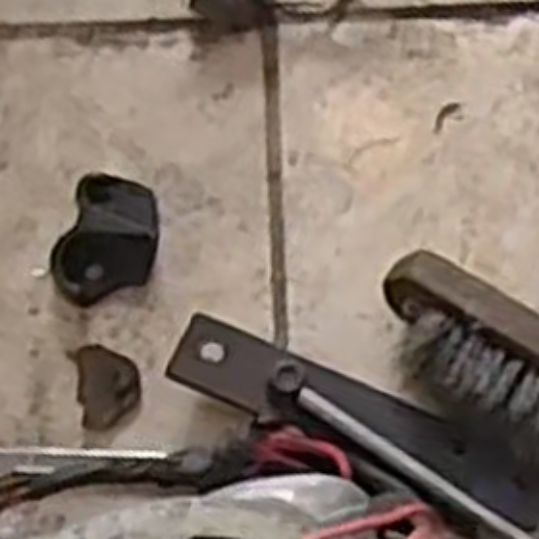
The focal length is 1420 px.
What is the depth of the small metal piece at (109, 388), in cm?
57.9
